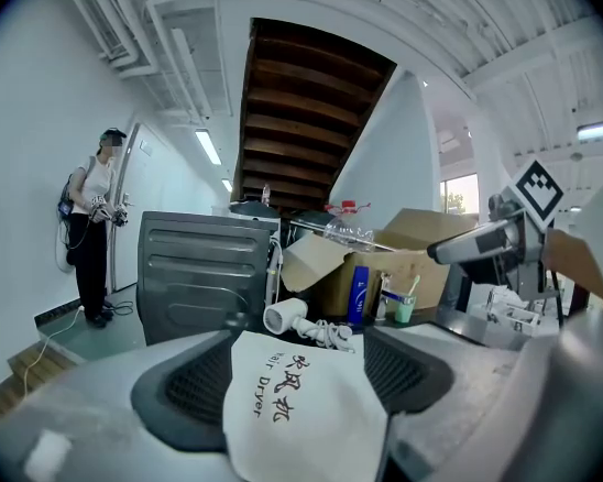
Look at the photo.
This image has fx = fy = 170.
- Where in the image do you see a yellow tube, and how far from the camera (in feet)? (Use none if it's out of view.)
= none
